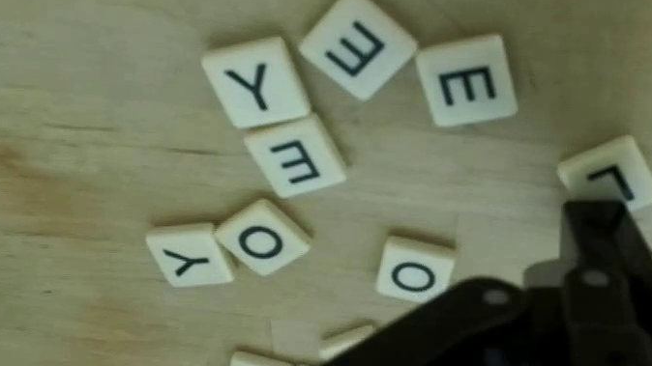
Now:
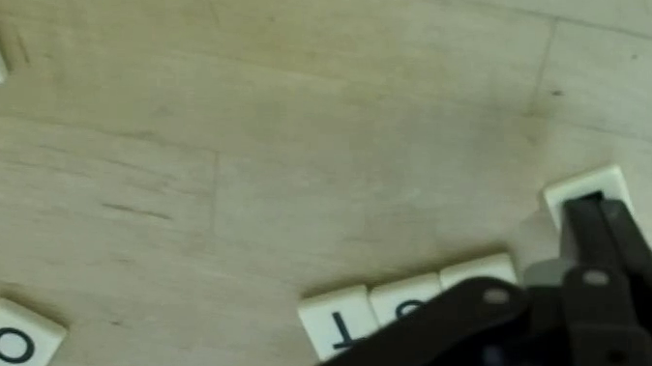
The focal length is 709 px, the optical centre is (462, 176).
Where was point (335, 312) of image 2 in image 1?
out of view
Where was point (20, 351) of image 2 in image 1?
hidden
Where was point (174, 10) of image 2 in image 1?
out of view
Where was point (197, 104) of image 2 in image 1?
out of view
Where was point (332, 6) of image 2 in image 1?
out of view
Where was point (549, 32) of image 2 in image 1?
out of view
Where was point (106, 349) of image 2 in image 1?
hidden
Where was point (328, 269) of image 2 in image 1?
out of view
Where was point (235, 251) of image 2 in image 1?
out of view
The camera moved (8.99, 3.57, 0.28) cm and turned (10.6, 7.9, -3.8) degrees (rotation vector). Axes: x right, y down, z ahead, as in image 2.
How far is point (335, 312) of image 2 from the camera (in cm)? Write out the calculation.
Match in image 1: out of view, so can't triangulate
Estimated depth ≈ 18.1 cm
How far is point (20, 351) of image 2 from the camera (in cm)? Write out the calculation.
Match in image 1: hidden, so can't triangulate
Estimated depth ≈ 18.3 cm
